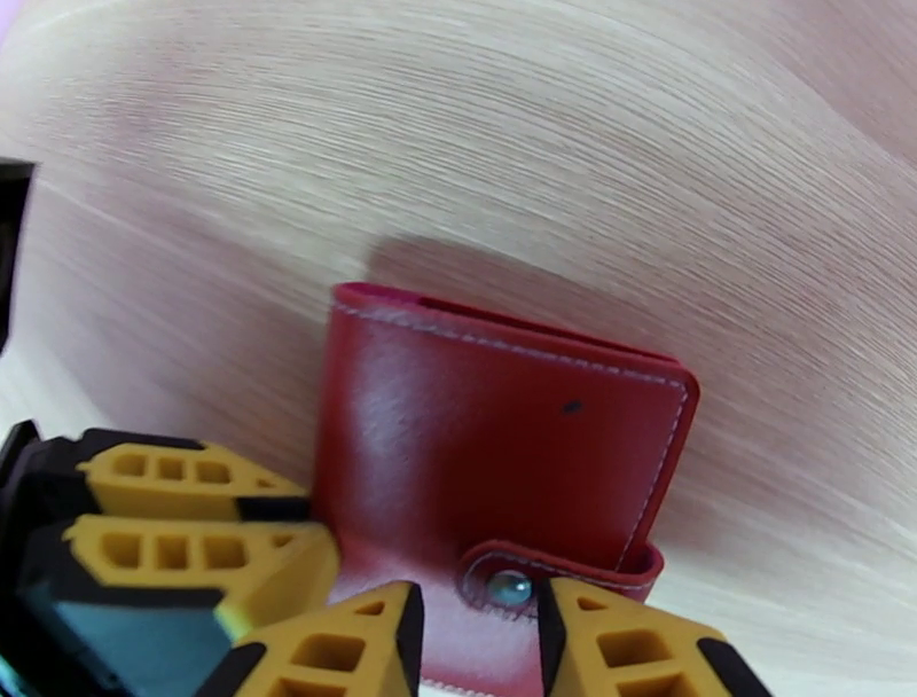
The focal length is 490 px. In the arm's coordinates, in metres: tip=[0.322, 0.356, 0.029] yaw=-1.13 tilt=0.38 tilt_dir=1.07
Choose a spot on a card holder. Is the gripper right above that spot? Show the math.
Card holder: at (494, 448)
Going straight down, the gripper lands at: (490, 589)
Offset right in the image ≈ 0.000 m
Offset up in the image ≈ 0.031 m
Image right, in the arm's axes = (cos(yaw), sin(yaw)) = (cos(-1.13), sin(-1.13)) = (0.427, -0.904)
Image up, in the arm's axes = (-sin(yaw), cos(yaw)) = (0.904, 0.427)
Move = offset right × image right + offset up × image up = 0.000 × (0.427, -0.904) + 0.031 × (0.904, 0.427) = (0.028, 0.013) m
Target = tip + move = (0.322, 0.356) + (0.028, 0.013) = (0.350, 0.369) m
Length of the move = √(0.028² + 0.013²) = 0.031 m
Lined up (within 0.02 m)? 0.031 ≥ 0.02, so no
